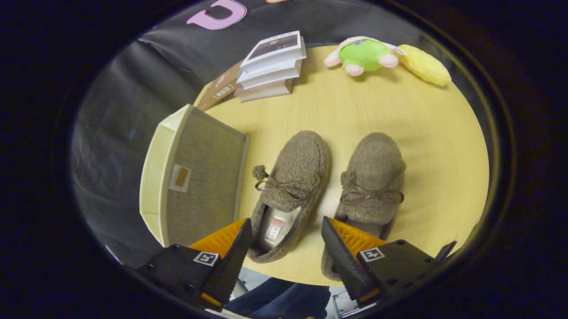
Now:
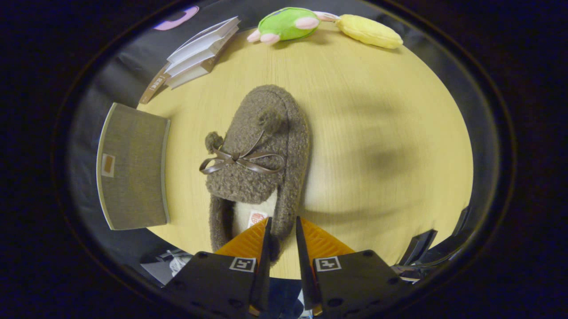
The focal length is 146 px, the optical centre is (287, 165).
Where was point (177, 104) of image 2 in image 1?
[256, 121]
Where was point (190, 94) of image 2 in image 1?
[271, 113]
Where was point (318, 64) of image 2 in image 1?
[395, 104]
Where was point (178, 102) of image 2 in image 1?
[256, 119]
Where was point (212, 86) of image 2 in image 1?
[299, 110]
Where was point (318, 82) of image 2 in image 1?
[399, 123]
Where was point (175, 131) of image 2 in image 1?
[257, 150]
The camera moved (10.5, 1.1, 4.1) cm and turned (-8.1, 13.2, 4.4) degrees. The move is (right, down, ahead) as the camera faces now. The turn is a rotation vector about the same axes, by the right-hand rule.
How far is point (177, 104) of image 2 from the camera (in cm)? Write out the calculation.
In image 1: (256, 121)
Lens distortion: too large to triangulate
Depth by eye ≈ 25.2 cm
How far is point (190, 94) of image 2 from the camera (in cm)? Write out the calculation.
In image 1: (271, 113)
Lens distortion: too large to triangulate
Depth by eye ≈ 24.6 cm
